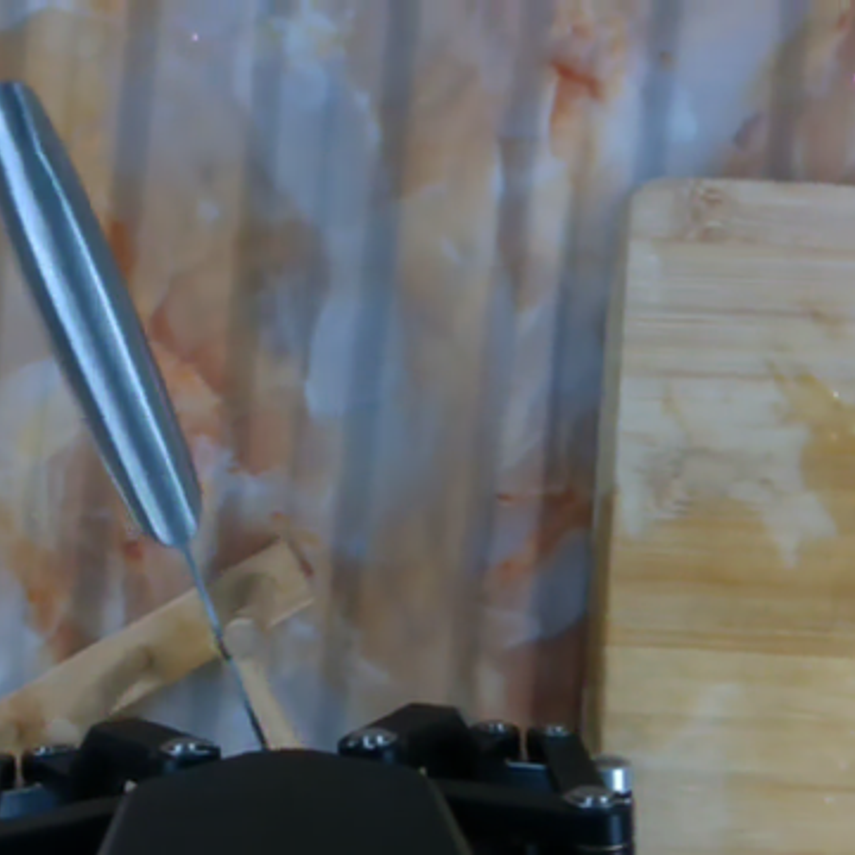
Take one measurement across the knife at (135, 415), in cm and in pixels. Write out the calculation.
Physical span ≈ 1.9 cm
Edges: (93, 433), (170, 402)
Span in the image = √((170 − 93)² + (433 − 402)²) = 83 px
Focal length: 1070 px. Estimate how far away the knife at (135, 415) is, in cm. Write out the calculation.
Distance from the camera = focal length × physical span / span in the image = 1070 × 1.9 / 83 = 24.5 cm
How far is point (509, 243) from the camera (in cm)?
33.6
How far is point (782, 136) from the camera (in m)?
0.334
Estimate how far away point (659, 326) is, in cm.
31.9
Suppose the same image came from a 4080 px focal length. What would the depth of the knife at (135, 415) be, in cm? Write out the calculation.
Distance from the camera = focal length × physical span / span in the image = 4080 × 1.9 / 83 = 93.4 cm
